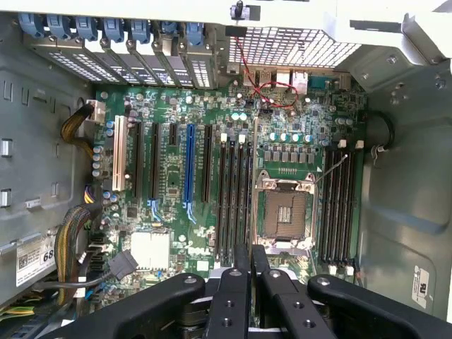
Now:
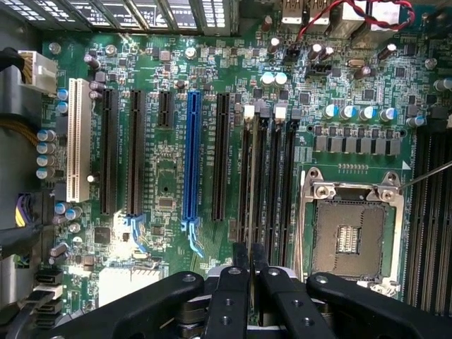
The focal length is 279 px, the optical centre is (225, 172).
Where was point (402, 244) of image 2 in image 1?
[317, 216]
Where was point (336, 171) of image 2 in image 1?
[277, 172]
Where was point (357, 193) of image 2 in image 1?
[290, 186]
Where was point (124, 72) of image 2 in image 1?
[147, 110]
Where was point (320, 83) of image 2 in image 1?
[268, 119]
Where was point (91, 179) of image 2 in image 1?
[127, 176]
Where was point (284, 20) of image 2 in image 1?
[244, 84]
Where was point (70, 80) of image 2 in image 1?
[116, 116]
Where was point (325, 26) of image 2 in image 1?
[269, 87]
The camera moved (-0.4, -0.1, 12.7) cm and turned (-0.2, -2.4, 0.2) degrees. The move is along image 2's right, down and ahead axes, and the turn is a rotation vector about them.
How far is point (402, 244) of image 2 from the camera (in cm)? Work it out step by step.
Same point in image 1: (317, 216)
Lens distortion: small
With the camera's turn undone = (317, 216) rotated by (0.2, 2.4, -0.2) degrees = (330, 215)
Shift in x = 330 - 402 = -72 px
Pixels from centre = 330 - 225 = 105 px
Depth = (focal length * move right - pixels from centre * move ahead) / shift = (279 * (-0.4) - 105 * 12.7) / (-72) = (-111.6 - 1333.5) / (-72) = -1445.1 / (-72) = 20.1 cm
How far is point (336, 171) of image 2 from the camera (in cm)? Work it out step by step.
Same point in image 1: (277, 172)
Lens distortion: small
With the camera's turn undone = (277, 172) rotated by (0.2, 2.4, -0.2) degrees = (289, 171)
Shift in x = 289 - 336 = -47 px
Pixels from centre = 289 - 225 = 64 px
Depth = (focal length * move right - pixels from centre * move ahead) / shift = (279 * (-0.4) - 64 * 12.7) / (-47) = (-111.6 - 812.8) / (-47) = -924.4 / (-47) = 19.7 cm
